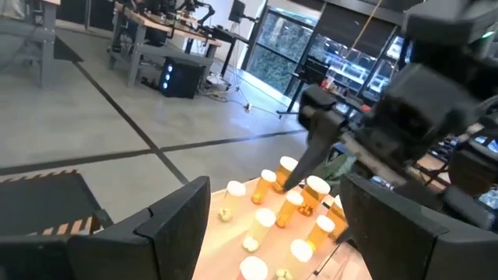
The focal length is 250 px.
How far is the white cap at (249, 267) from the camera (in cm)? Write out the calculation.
Physical size ≈ 2.9 cm
Endpoints: (240, 267), (267, 267)
Size in pixels = 267 - 240 = 27 px
Depth = focal length · physical size / size in pixels = 250 · 2.9 / 27 = 26.9 cm
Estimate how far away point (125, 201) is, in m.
1.644
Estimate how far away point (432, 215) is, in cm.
6.8
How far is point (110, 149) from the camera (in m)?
2.030
